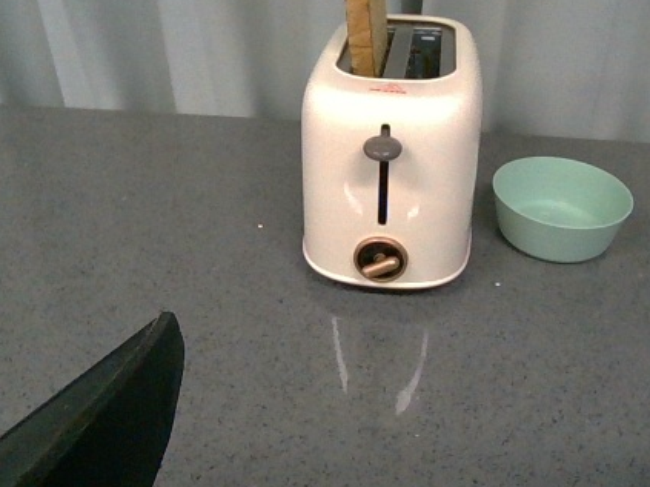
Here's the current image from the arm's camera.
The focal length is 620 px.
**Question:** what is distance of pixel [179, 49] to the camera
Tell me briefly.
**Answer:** Somewhere near 72.7 centimetres.

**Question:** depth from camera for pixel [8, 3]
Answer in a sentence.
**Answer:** I'd estimate 74.4 centimetres.

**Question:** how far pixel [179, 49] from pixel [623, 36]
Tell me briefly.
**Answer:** 50.4 centimetres or so.

